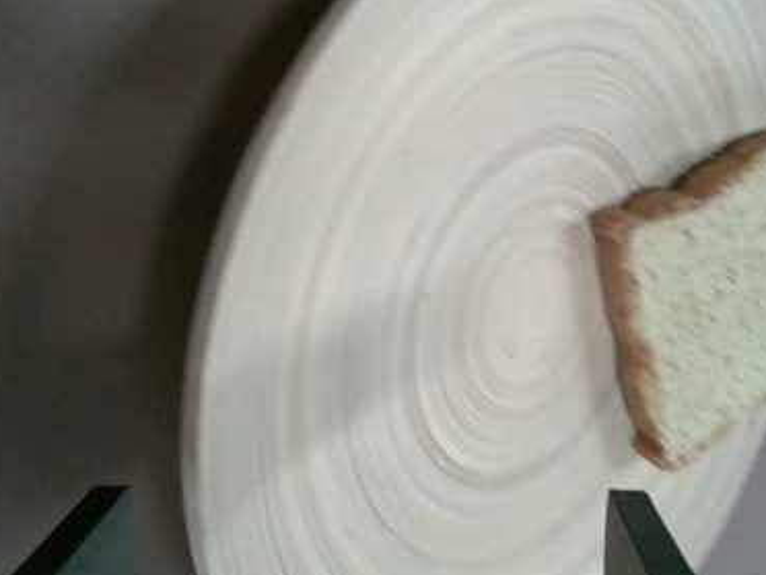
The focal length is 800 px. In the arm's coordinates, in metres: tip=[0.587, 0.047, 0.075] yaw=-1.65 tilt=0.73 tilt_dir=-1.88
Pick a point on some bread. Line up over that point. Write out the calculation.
Bread: pixel (750, 268)
Where the gripper would land: (252, 451)
Gap right in the image ≈ 0.217 m
Gap up in the image ≈ 0.008 m
Image right, in the arm's axes = (cos(yaw), sin(yaw)) = (cos(-1.65), sin(-1.65)) = (-0.079, -0.997)
Image up, in the arm's axes = (-sin(yaw), cos(yaw)) = (0.997, -0.079)
Move = gap right · image right + gap up · image up = 0.217 · (-0.079, -0.997) + 0.008 · (0.997, -0.079) = (-0.009, -0.217) m
Goal = tip + move = (0.587, 0.047) + (-0.009, -0.217) = (0.578, -0.170) m
Distance to move = √((-0.009)² + (-0.217)²) = 0.217 m
Lined up before moving (within 0.02 m)? 0.217 ≥ 0.02, so no
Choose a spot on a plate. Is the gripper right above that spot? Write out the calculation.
Plate: pixel (406, 448)
Where the gripper would land: (252, 451)
Gap right in the image ≈ 0.062 m
Gap up in the image ≈ -0.028 m
Image right, in the arm's axes = (cos(yaw), sin(yaw)) = (cos(-1.65), sin(-1.65)) = (-0.079, -0.997)
Image up, in the arm's axes = (-sin(yaw), cos(yaw)) = (0.997, -0.079)
Move = gap right · image right + gap up · image up = 0.062 · (-0.079, -0.997) + (-0.028) · (0.997, -0.079) = (-0.033, -0.060) m
Goal = tip + move = (0.587, 0.047) + (-0.033, -0.060) = (0.554, -0.013) m
Distance to move = √((-0.033)² + (-0.060)²) = 0.068 m
Lined up (within 0.02 m)? 0.068 ≥ 0.02, so no
